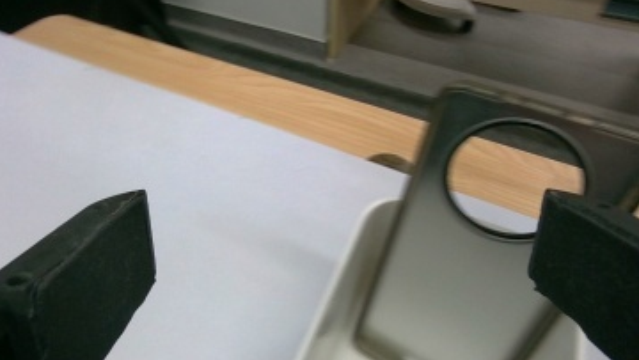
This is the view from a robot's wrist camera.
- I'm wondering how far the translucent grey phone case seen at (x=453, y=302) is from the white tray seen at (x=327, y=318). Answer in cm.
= 6.3
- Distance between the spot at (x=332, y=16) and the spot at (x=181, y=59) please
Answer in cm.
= 107.4
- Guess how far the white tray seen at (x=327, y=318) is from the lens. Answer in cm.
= 16.7
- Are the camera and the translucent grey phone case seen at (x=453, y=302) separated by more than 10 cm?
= Yep
